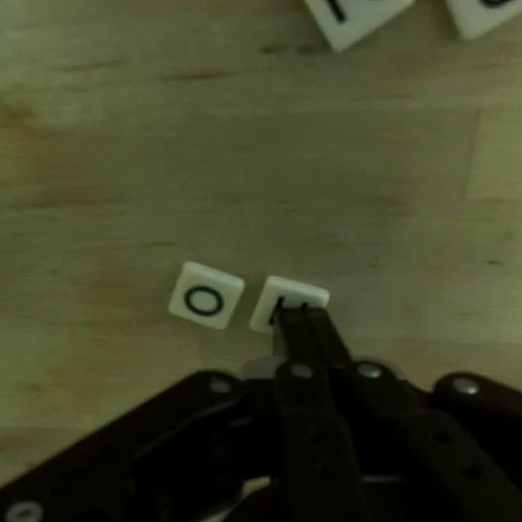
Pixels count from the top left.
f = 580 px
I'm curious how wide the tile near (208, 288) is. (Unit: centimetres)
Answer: 1.9 cm
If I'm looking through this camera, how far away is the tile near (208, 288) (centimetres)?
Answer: 17.0 cm
